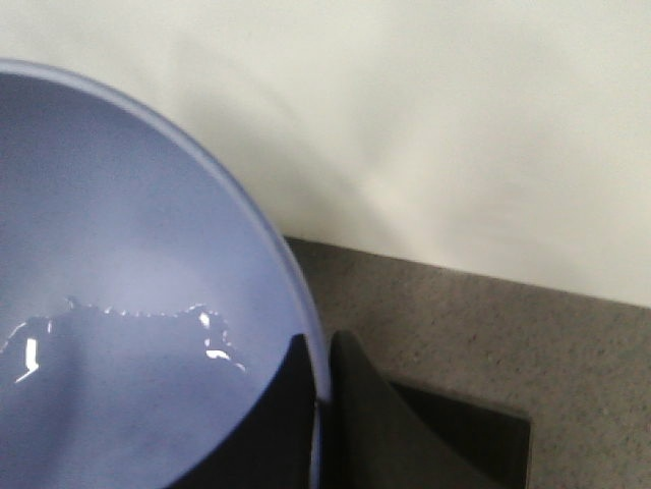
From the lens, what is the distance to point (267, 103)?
33.8cm

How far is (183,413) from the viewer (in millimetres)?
145

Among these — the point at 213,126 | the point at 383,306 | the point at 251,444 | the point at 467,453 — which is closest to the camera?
the point at 251,444

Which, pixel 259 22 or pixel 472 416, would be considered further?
pixel 472 416

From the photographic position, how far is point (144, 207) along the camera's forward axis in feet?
0.456

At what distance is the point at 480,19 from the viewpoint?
0.865 ft

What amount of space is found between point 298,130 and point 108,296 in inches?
8.85

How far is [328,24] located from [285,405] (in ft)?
0.823

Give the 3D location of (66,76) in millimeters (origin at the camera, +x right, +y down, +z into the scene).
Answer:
(-62, -37, 119)

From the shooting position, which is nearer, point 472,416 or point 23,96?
point 23,96

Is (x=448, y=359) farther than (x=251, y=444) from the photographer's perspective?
Yes

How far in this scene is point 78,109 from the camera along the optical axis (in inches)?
4.87

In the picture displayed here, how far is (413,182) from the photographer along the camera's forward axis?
36.1cm

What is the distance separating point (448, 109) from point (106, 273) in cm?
23.0

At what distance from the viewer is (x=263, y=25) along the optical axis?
29.5 centimetres

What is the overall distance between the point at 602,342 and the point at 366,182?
20.4cm

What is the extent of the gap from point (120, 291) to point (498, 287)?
31.7 centimetres

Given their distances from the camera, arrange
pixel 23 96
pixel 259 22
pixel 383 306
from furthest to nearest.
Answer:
pixel 383 306
pixel 259 22
pixel 23 96

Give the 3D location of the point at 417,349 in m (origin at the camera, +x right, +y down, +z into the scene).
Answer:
(0.066, 0.086, 0.371)

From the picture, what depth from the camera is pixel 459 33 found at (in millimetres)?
272

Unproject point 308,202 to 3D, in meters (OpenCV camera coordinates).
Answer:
(-0.017, -0.026, 0.404)

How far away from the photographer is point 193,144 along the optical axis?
128 millimetres

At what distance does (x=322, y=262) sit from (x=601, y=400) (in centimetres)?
22.9
